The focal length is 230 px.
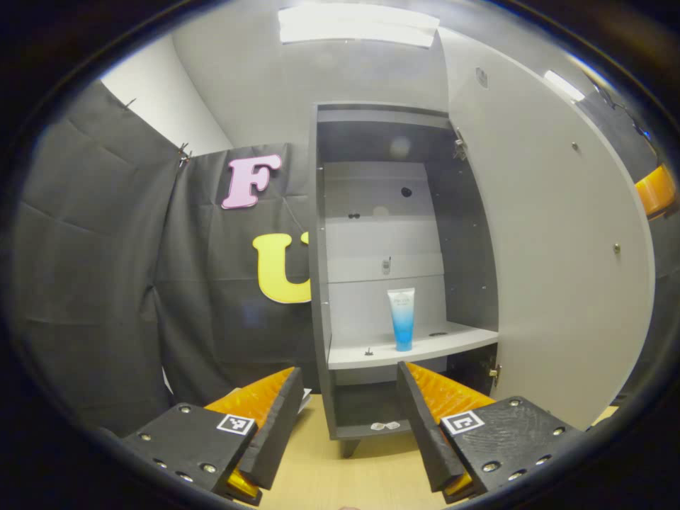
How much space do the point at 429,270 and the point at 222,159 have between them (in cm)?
123.4

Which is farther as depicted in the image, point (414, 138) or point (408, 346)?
point (414, 138)

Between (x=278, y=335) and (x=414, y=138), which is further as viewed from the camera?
(x=278, y=335)

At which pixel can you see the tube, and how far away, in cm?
[402,319], 41.5 cm

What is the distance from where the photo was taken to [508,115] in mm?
262

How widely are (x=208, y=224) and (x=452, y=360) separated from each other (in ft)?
3.885

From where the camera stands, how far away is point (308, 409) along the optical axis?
0.641 meters

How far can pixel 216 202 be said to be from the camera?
0.982m

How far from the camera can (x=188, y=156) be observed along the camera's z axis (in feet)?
3.375

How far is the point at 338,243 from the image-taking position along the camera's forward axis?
716mm

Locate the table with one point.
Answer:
[349, 474]

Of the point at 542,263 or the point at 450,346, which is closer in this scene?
the point at 542,263

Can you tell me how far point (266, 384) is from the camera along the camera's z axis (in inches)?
4.41

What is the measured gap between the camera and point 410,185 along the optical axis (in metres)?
0.766

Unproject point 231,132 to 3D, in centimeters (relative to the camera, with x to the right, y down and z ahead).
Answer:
(-136.6, -173.2, 218.5)

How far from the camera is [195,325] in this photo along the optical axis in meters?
0.823

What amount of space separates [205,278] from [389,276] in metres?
0.785

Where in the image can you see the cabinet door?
[555, 269]

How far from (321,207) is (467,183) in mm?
384

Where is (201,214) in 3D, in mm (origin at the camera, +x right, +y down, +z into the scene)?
(-684, -228, 950)
